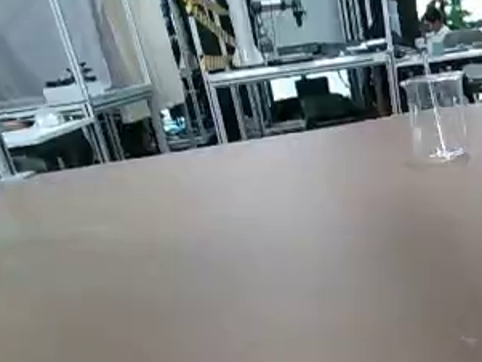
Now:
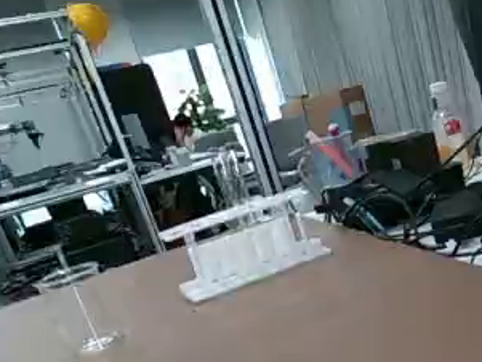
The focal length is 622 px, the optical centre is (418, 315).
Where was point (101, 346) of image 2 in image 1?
[448, 159]
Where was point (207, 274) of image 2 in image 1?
out of view
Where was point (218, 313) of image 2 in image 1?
out of view
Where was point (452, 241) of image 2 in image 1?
out of view
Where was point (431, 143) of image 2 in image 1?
out of view
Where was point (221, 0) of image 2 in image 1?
out of view
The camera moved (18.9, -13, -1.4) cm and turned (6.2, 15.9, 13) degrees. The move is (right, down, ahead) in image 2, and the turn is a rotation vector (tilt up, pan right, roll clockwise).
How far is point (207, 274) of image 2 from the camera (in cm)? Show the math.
Match in image 1: out of view, so can't triangulate
Depth ≈ 89.6 cm
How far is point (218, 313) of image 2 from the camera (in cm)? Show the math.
Match in image 1: out of view, so can't triangulate
Depth ≈ 80.9 cm
